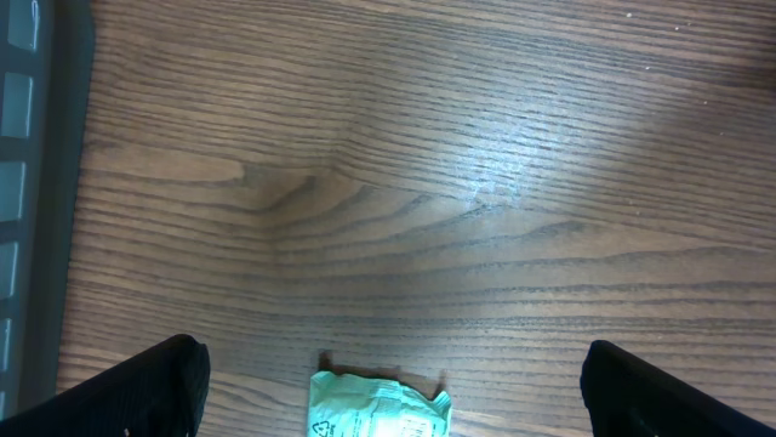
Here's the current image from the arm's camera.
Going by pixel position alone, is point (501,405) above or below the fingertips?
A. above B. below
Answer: B
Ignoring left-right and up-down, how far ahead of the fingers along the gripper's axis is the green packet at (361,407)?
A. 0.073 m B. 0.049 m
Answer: A
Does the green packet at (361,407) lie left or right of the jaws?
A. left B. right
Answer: A
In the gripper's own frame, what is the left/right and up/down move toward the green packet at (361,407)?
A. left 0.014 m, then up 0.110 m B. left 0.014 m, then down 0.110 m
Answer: B
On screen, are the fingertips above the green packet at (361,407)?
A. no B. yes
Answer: B
